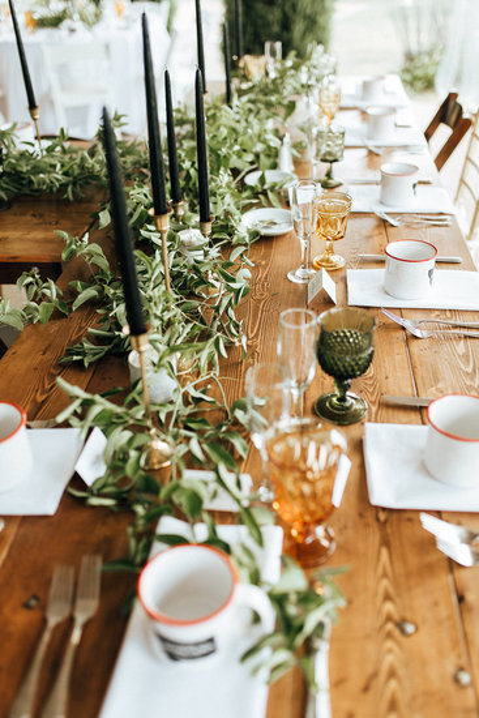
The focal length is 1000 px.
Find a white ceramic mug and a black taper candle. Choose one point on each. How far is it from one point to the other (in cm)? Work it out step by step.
White ceramic mug: pixel (196, 601), depth ≈ 89.9 cm
Black taper candle: pixel (122, 233), depth ≈ 94.5 cm
Gap in the image plane ≈ 34.5 cm
Depth gap = 94.5 − 89.9 = 4.6 cm
Distance = √(gap in the image plane² + depth gap²) = √(34.5² + 4.6²) = 34.8 cm
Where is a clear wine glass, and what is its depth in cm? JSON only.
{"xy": [265, 413], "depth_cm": 107.8}
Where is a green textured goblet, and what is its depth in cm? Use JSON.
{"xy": [343, 360], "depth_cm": 112.0}
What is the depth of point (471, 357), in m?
1.276
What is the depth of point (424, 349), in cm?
129.6
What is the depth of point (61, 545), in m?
1.013
